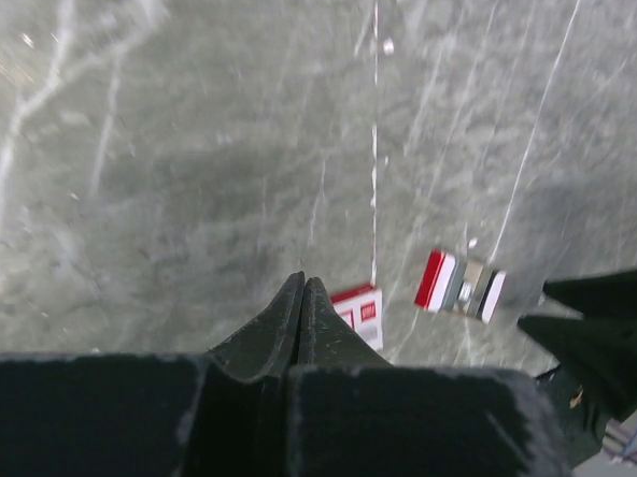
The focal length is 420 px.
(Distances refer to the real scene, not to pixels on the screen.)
Any idea how far point column 263, row 141 is from point column 391, row 117?
7.8 centimeters.
depth from camera for point column 340, row 342
8.7 centimeters.
How far apart are point column 401, row 95 and point column 207, row 121 in real space, point to point?
11.2 centimeters.
What depth would a depth sensor at the camera report for point column 207, row 121?
18.8 centimeters.
If you measured from the camera, would point column 263, row 141 or point column 500, row 54 be closer?
Point column 263, row 141.
what depth is point column 401, row 95 at
23.6 centimeters.
How far away does point column 391, row 117 sit from the point where this was shot?
23.6 centimeters.
What depth does the camera see point column 368, row 68 at?
22.3 centimeters.
